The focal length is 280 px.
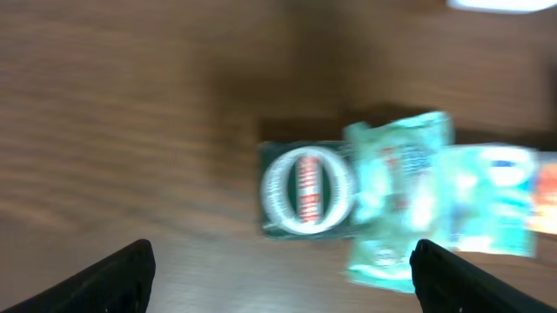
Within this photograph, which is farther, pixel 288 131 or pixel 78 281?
pixel 288 131

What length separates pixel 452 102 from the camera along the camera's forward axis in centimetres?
22.0

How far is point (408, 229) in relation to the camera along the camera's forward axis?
0.573 feet

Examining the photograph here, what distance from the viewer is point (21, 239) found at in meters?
0.191

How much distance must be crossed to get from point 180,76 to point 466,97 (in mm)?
220

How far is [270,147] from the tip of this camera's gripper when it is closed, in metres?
0.098

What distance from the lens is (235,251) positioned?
0.202 meters

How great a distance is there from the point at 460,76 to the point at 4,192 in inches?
13.52

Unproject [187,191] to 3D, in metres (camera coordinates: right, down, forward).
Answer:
(-0.066, 0.024, 0.201)

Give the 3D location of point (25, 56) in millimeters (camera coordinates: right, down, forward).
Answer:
(-179, -70, 196)

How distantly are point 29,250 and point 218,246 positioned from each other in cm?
12.8

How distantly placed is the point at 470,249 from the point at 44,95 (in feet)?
1.013

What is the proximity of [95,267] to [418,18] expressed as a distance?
25.6 centimetres

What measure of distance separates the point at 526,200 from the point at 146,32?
0.949 ft

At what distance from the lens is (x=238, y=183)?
0.669 feet

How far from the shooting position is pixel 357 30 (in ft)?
0.709

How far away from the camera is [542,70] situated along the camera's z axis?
8.95 inches

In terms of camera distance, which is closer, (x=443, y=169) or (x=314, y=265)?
(x=443, y=169)

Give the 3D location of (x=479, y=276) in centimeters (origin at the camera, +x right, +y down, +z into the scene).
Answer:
(4.8, 2.9, 6.7)

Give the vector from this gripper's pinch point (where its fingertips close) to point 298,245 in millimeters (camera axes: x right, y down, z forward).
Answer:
(14, 31, 111)

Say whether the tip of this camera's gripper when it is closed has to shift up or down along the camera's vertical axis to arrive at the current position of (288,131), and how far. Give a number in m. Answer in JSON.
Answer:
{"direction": "up", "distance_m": 0.053}

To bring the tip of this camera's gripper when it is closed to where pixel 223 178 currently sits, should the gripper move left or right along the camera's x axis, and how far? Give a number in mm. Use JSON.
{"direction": "left", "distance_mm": 40}

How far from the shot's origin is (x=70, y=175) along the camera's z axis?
0.195 metres

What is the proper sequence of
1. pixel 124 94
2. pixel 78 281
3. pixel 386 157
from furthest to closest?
pixel 124 94 → pixel 386 157 → pixel 78 281

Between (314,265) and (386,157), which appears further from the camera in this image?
(314,265)

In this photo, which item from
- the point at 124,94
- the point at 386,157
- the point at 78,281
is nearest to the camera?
the point at 78,281

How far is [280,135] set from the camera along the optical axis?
0.681 feet
